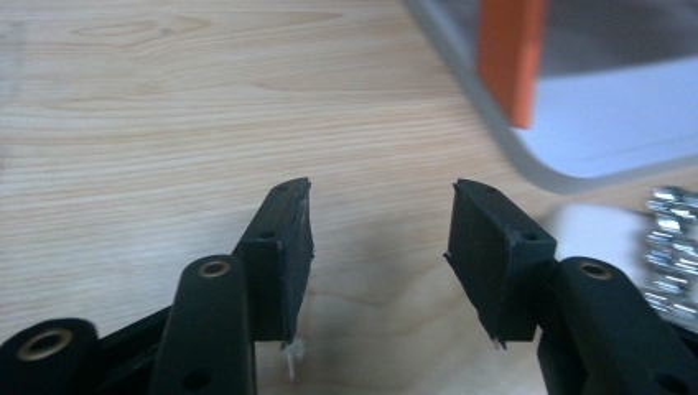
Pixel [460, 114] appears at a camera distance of 17.2 cm.
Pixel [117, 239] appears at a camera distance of 11.6 cm.
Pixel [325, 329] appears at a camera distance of 11.0 cm.
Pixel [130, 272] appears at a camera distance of 11.1 cm.
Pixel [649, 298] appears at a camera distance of 9.2 cm.
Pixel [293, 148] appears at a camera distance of 14.6 cm.
